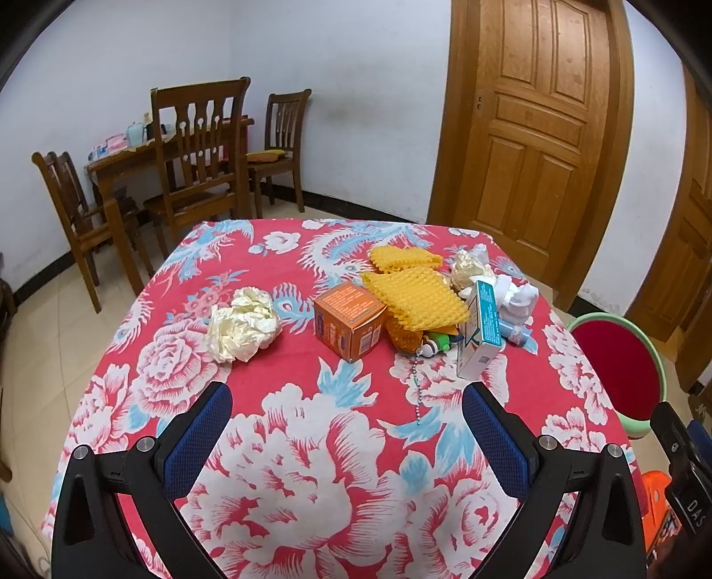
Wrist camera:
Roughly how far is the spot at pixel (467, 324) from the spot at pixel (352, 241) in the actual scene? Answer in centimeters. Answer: 23.6
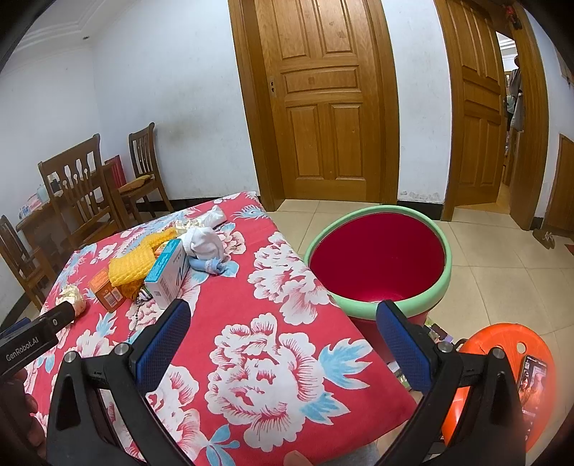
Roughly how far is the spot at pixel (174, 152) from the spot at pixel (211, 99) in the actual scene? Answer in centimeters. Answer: 60.9
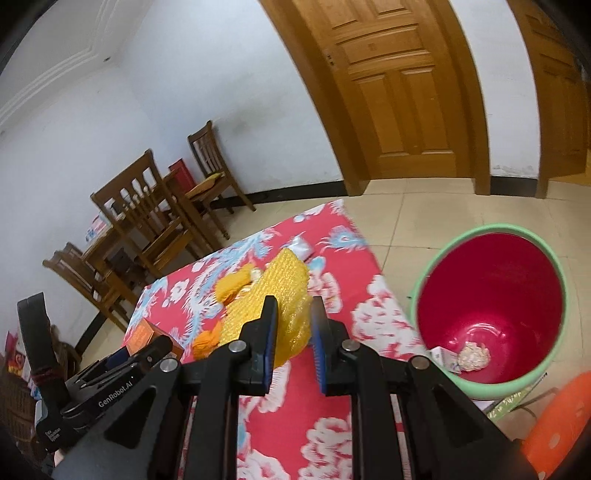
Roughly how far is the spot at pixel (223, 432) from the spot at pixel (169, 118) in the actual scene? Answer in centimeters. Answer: 262.2
